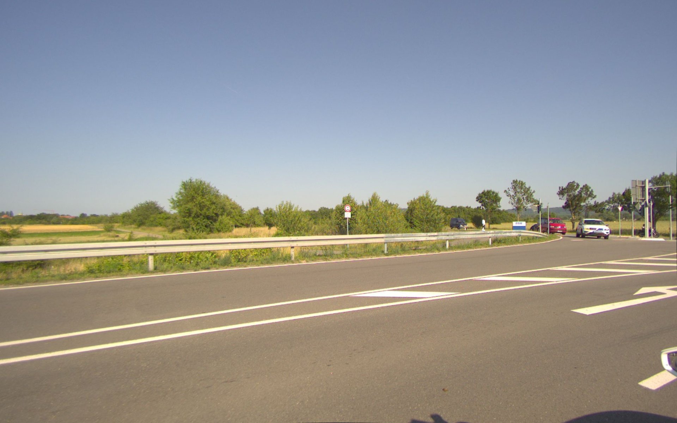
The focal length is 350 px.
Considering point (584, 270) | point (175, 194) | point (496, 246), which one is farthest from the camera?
point (175, 194)

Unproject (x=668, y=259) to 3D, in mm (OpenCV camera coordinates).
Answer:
(11983, 1585, 12694)

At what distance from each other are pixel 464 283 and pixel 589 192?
249 ft

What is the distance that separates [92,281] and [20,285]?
3.90 feet

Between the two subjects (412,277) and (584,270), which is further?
(584,270)

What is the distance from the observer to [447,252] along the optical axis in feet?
43.7

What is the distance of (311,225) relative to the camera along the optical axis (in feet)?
132

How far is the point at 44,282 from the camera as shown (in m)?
7.17

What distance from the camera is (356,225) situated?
3704 centimetres

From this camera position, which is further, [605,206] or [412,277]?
[605,206]

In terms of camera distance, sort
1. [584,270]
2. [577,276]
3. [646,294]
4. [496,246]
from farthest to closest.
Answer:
[496,246], [584,270], [577,276], [646,294]

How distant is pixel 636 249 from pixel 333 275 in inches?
622

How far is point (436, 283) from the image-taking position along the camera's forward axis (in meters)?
7.52

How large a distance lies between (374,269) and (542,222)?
4161 cm

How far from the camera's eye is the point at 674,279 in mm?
8500

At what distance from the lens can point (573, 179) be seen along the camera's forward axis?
68251 millimetres

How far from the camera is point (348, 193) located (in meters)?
34.8

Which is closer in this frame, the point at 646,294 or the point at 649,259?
the point at 646,294

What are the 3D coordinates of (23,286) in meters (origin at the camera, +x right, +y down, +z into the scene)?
(-6.12, 1.34, 6.69)

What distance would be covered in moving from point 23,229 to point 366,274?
22.0 meters

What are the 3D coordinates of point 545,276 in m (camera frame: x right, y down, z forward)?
(4.97, 1.46, 8.44)

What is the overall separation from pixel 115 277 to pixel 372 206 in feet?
110

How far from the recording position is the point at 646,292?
22.6 ft
